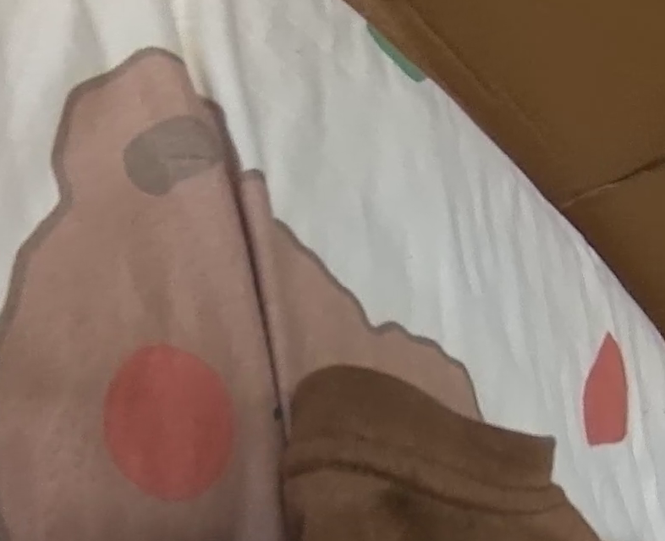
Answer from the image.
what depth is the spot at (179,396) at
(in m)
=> Around 0.155 m.
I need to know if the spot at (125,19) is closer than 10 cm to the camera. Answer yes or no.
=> No
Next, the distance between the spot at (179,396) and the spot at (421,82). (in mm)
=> About 218 mm apart.
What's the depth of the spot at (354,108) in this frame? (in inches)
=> 10.2 in, roughly.
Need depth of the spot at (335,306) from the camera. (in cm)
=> That's 20.7 cm.
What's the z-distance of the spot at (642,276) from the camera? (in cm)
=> Depth: 42.0 cm.
